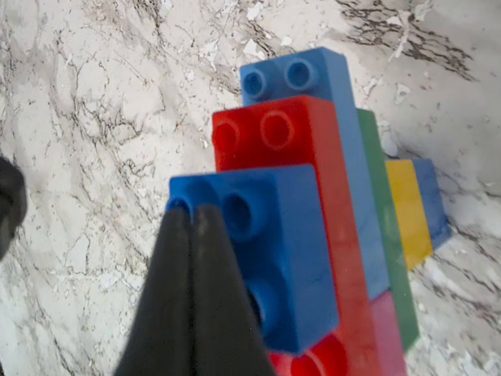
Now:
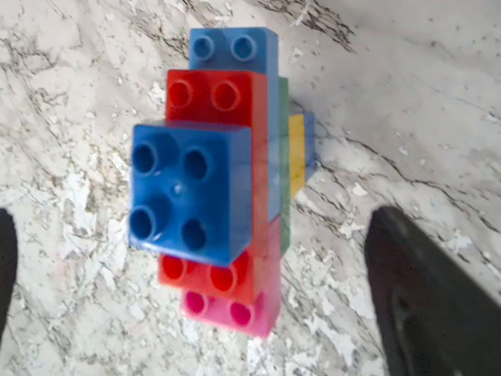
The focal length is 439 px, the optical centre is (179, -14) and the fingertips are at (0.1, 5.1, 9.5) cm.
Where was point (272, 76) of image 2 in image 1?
[343, 105]
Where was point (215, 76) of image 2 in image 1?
[263, 109]
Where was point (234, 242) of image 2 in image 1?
[306, 320]
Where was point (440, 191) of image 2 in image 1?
out of view
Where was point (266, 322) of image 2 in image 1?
out of view
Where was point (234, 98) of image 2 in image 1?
[287, 132]
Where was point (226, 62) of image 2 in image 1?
[281, 94]
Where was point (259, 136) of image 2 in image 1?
[332, 179]
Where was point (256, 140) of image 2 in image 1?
[325, 182]
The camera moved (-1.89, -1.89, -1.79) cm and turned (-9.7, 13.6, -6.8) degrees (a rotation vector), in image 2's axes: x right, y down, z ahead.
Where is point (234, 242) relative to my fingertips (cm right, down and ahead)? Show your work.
In image 1: (306, 320)
Lens distortion: small
Without the rotation = (306, 320) rotated by (9.7, -13.6, 6.8) degrees = (160, 213)
Shift in x = 160 - 234 = -74 px
Pixels from centre = 160 - 179 = -19 px
Depth = (focal length × move right - pixels from centre × move ahead) / shift = (439 × (-1.89) - (-19) × (-1.79)) / (-74) = (-829.71 - 34.01) / (-74) = -863.72 / (-74) = 11.7 cm
Right of the camera ≈ 1.5 cm
Down from the camera ≈ 6.4 cm
Offset = (right, down, depth) - fingertips = (1.5, 6.4, 11.7) - (0.1, 5.1, 9.5) = (1.4, 1.3, 2.2) cm
Between the fingers? no
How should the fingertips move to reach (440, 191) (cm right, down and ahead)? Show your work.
In image 1: out of view, so can't triangulate
Estimated depth ≈ 22.5 cm
Right of the camera ≈ 13.4 cm
Down from the camera ≈ 9.8 cm
Offset = (right, down, depth) - fingertips = (13.4, 9.8, 22.5) - (0.1, 5.1, 9.5) = (13.3, 4.7, 13.0) cm
Between the fingers? no
